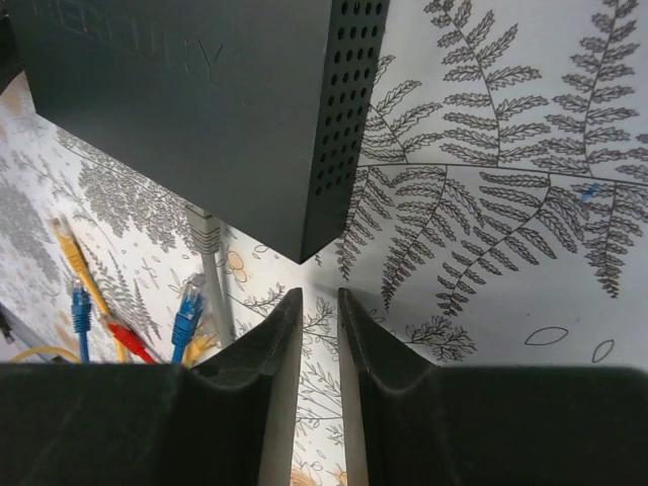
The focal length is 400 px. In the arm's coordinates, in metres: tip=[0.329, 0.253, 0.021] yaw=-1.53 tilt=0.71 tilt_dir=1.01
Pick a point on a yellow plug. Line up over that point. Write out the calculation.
Yellow plug: at (68, 243)
Where the gripper would land: (332, 289)
Error right in the picture ≈ -0.233 m
Error up in the picture ≈ -0.049 m (measured parallel to the ground, though from here the point appears above the landing spot)
Picture right, in the arm's axes = (cos(yaw), sin(yaw)) = (cos(-1.53), sin(-1.53)) = (0.041, -0.999)
Picture up, in the arm's axes = (-sin(yaw), cos(yaw)) = (0.999, 0.041)
Move = error right · picture right + error up · picture up = -0.233 · (0.041, -0.999) + (-0.049) · (0.999, 0.041) = (-0.059, 0.231) m
New position = tip + move = (0.329, 0.253) + (-0.059, 0.231) = (0.270, 0.484) m
Distance to move = √((-0.059)² + 0.231²) = 0.238 m
Lined up already (within 0.02 m)? 0.238 ≥ 0.02, so no
